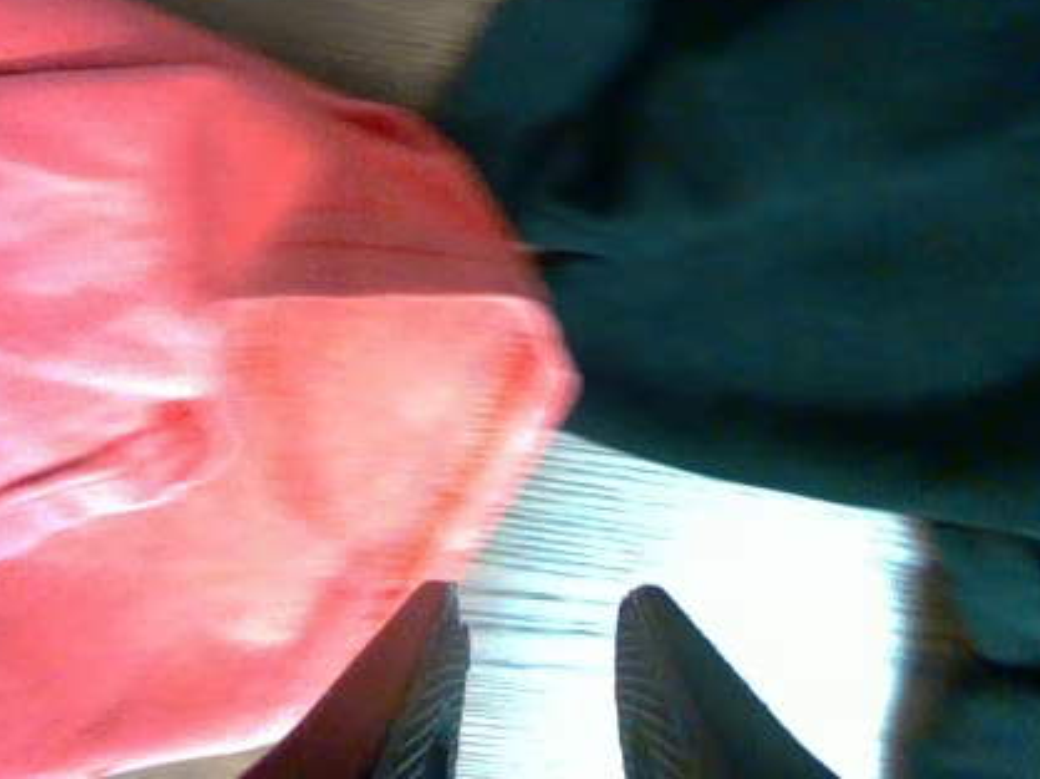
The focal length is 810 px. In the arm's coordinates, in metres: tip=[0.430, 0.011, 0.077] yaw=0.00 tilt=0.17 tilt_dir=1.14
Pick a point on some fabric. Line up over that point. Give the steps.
Fabric: at (906, 155)
Spot straight below the gripper: (514, 406)
Offset right in the picture ≈ 0.072 m
Offset up in the picture ≈ 0.050 m
Picture right, in the arm's axes = (cos(yaw), sin(yaw)) = (cos(0.00), sin(0.00)) = (1.000, 0.000)
Picture up, in the arm's axes = (-sin(yaw), cos(yaw)) = (0.000, 1.000)
Move = offset right * picture right + offset up * picture up = 0.072 * (1.000, 0.000) + 0.050 * (0.000, 1.000) = (0.072, 0.050) m
New position = tip + move = (0.430, 0.011) + (0.072, 0.050) = (0.502, 0.061) m
Length of the move = sqrt(0.072^2 + 0.050^2) = 0.088 m
Already lined up (within 0.02 m)? 0.088 >= 0.02, so no
